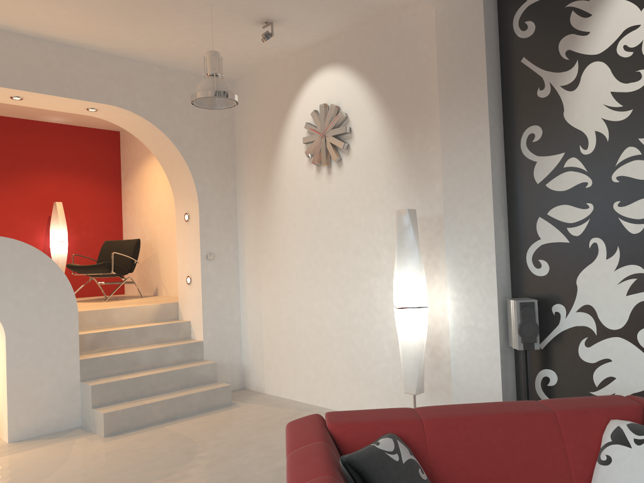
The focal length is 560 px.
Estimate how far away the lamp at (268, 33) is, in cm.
484.0
